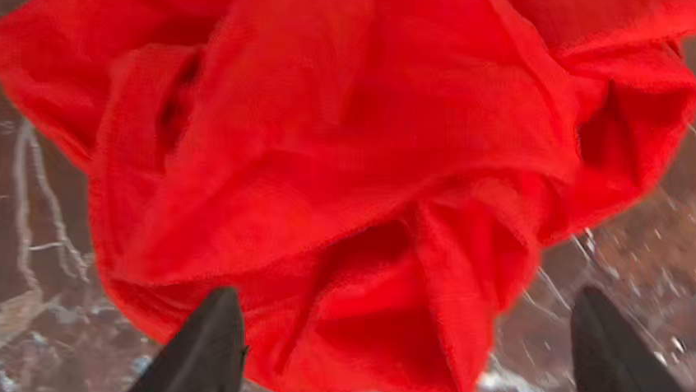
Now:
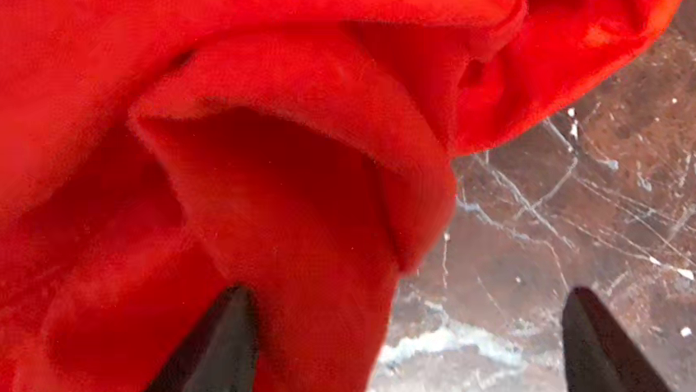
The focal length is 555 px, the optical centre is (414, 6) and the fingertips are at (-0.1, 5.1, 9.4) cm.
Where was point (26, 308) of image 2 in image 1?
[296, 301]
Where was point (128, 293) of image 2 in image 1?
[357, 299]
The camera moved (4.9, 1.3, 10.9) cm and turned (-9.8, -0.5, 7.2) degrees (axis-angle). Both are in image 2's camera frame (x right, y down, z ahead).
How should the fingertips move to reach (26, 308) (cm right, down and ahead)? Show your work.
In image 1: (296, 301)
Lens distortion: small
Without the rotation = (296, 301) rotated by (9.8, 0.5, -7.2) degrees = (339, 199)
Parallax in x = 339 - 26 = 313 px
Pixels from centre = 339 - 414 = -75 px
Depth = (focal length × move right - pixels from centre × move ahead) / parallax = (555 × 4.9 - (-75) × 10.9) / 313 = (2719.5 - (-817.5)) / 313 = 3537 / 313 = 11.3 cm
Right of the camera ≈ -7.9 cm
Down from the camera ≈ 5.8 cm
From the fingertips = (right, down, depth) - fingertips = (-7.9, 5.8, 11.3) - (-0.1, 5.1, 9.4) = (-7.8, 0.7, 1.9) cm
Would closing now pinch that exact spot? no
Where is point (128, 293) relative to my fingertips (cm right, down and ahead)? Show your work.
In image 1: (357, 299)
Lens distortion: small
Without the rotation = (357, 299) rotated by (9.8, 0.5, -7.2) degrees = (395, 191)
Parallax in x = 395 - 128 = 267 px
Pixels from centre = 395 - 414 = -19 px
Depth = (focal length × move right - pixels from centre × move ahead) / parallax = (555 × 4.9 - (-19) × 10.9) / 267 = (2719.5 - (-207.1)) / 267 = 2926.6 / 267 = 11.0 cm
Right of the camera ≈ -5.7 cm
Down from the camera ≈ 5.3 cm
From the fingertips = (right, down, depth) - fingertips = (-5.7, 5.3, 11.0) - (-0.1, 5.1, 9.4) = (-5.6, 0.2, 1.6) cm
Would closing now pinch that exact spot? no
